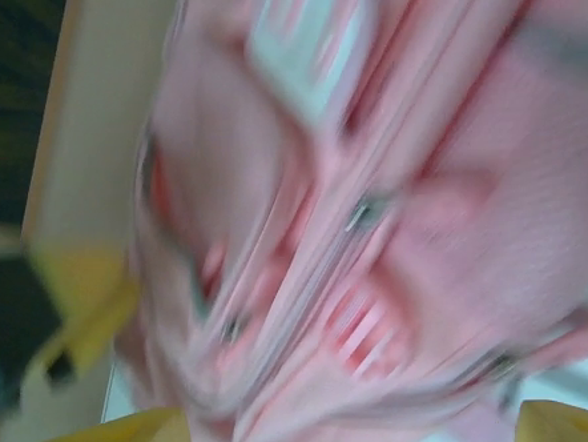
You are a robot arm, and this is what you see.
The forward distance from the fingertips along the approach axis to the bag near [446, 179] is 3.4 in.
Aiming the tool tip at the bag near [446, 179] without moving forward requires 1.2 in to the right and 0.6 in up.
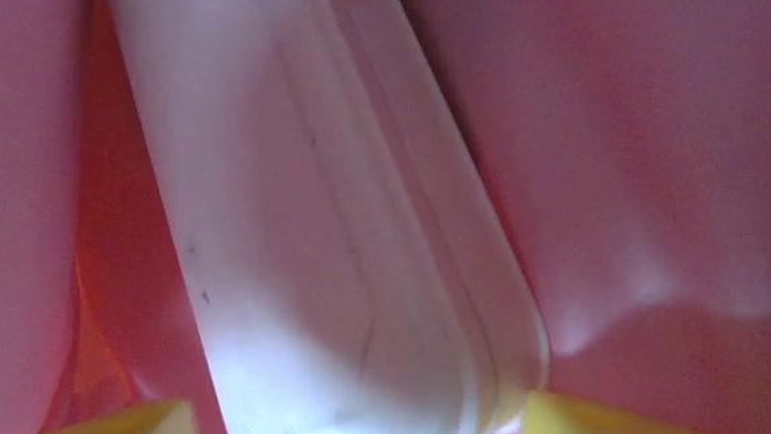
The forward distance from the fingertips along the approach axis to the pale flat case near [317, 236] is 0.8 in.
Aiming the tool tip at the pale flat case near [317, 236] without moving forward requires 0.3 in to the left and 1.0 in up.
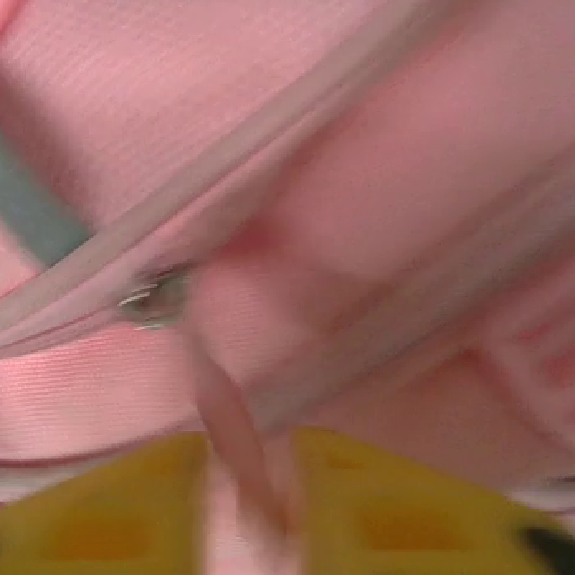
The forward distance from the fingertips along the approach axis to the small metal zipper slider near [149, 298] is 1.1 in.
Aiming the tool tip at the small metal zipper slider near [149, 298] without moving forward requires 0.7 in to the left and 0.4 in up.
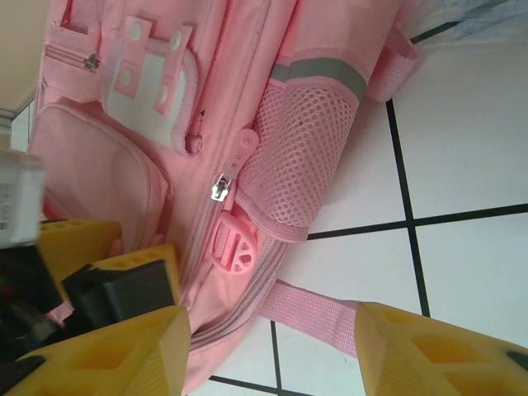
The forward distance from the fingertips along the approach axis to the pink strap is 3.2 in.
